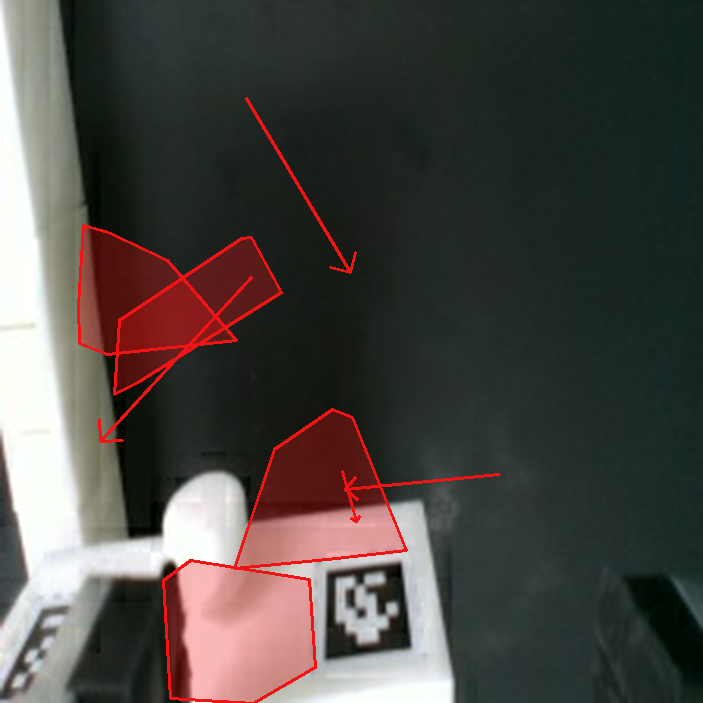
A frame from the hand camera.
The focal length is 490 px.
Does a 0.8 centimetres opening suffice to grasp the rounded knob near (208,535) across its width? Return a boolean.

False

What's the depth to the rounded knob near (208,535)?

Around 11.4 centimetres.

